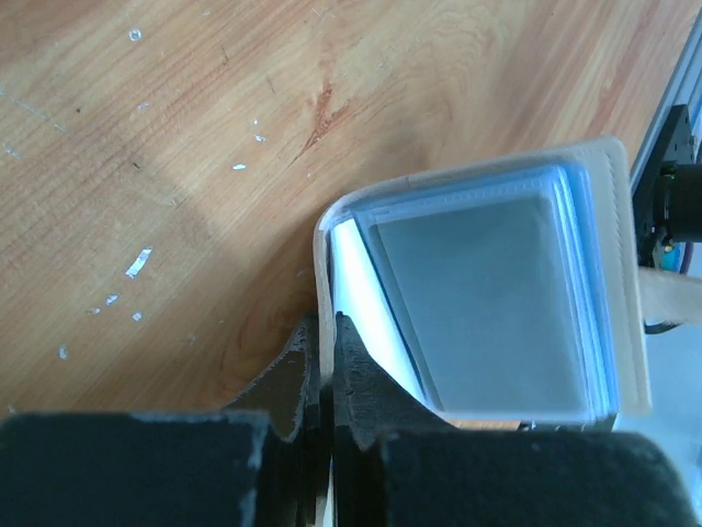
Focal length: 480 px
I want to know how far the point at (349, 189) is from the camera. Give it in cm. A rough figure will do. Around 16cm.
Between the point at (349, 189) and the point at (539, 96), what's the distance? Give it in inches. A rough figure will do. Around 6in.
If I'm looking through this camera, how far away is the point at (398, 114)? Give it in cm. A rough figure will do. Around 18cm.
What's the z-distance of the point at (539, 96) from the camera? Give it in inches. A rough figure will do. Around 10in.
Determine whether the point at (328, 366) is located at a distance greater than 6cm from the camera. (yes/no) Yes.
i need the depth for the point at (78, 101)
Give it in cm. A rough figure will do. Around 10cm.
